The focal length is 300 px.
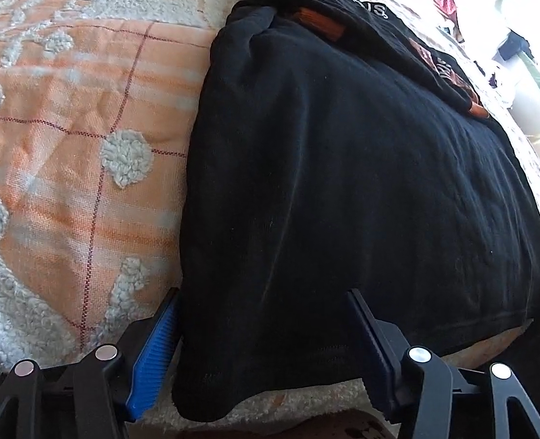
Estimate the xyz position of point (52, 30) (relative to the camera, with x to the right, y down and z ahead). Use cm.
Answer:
(-12.6, -11.1, 11.4)

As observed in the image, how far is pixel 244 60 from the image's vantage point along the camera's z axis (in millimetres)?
136

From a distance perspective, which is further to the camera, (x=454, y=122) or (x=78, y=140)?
(x=454, y=122)

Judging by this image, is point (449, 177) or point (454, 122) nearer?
point (449, 177)

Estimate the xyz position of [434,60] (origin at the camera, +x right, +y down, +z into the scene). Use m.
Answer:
(0.231, -0.221, 0.328)

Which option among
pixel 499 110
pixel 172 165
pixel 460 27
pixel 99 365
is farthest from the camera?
pixel 460 27

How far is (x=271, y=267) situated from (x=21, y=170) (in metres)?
0.11

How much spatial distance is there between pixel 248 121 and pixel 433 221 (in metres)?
0.12

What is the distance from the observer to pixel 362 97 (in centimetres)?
16.9

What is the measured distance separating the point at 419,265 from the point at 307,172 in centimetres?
8.4

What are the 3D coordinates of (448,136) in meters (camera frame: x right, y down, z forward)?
(0.146, -0.068, 0.208)

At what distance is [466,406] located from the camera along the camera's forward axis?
2.11 inches

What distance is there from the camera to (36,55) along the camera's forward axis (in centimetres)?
10.4

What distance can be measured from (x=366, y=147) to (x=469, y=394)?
0.432 ft

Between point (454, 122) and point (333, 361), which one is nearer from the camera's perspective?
point (333, 361)

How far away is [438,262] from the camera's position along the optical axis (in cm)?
16.0

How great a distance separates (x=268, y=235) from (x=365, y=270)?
0.06 m

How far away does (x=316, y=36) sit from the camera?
0.20 meters

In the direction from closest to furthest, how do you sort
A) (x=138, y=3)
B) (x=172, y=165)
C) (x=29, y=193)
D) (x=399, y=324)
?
(x=29, y=193) → (x=172, y=165) → (x=399, y=324) → (x=138, y=3)

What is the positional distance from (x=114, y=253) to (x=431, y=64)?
1.294ft

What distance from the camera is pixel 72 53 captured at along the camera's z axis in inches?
4.44

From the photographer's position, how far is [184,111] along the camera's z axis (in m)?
0.13

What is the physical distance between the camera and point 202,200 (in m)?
0.11
